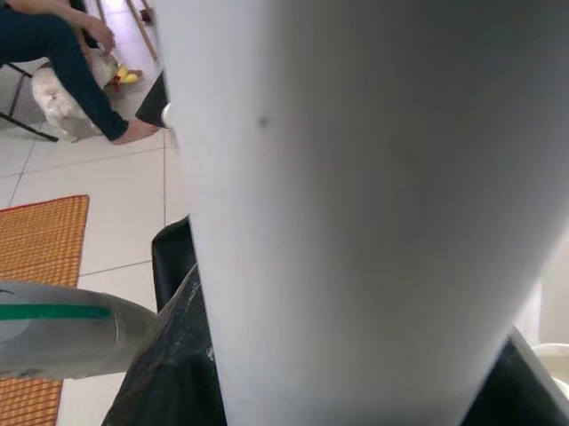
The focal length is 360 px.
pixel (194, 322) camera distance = 6.3 centimeters
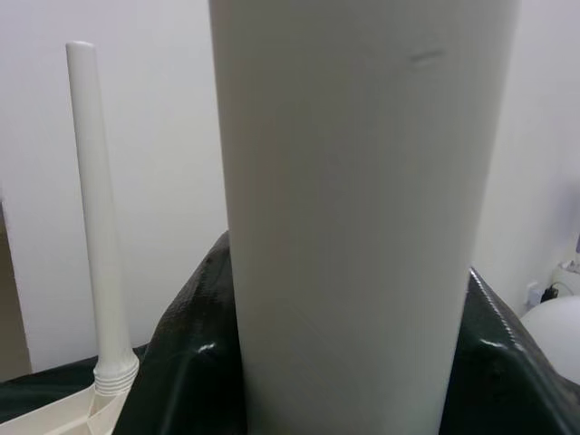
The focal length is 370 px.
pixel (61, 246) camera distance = 43.2 centimeters
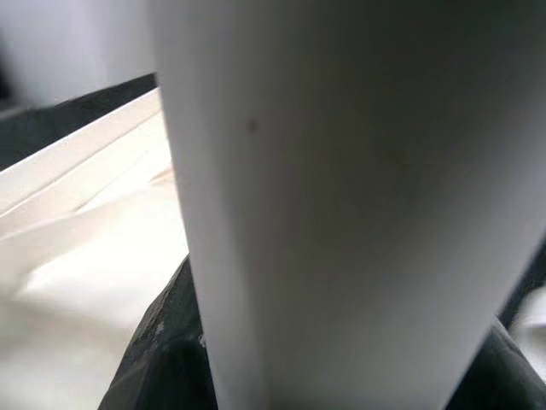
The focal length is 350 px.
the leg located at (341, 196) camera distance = 4.6 centimeters
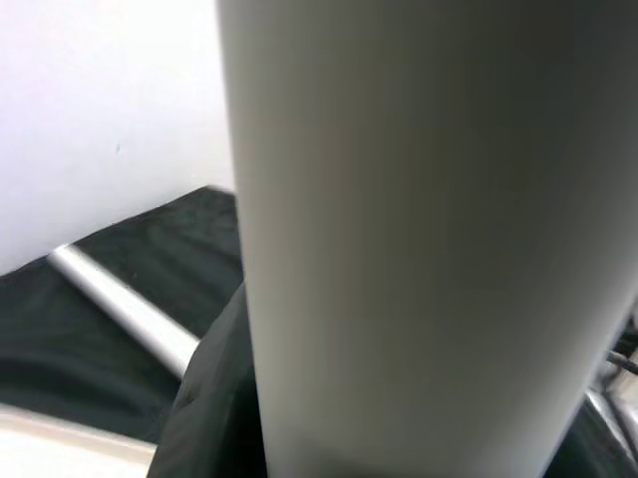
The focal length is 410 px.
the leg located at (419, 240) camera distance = 4.1 centimeters
